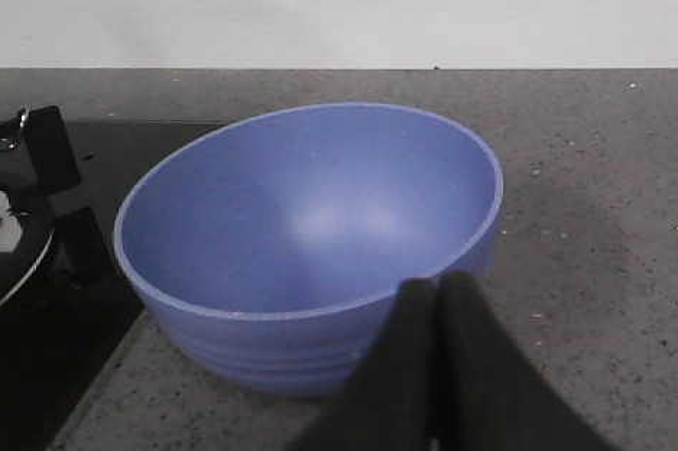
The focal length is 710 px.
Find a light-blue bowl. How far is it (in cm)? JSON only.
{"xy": [268, 243], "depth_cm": 33.2}
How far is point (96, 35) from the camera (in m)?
0.59
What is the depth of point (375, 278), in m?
0.32
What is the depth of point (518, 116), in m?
0.48
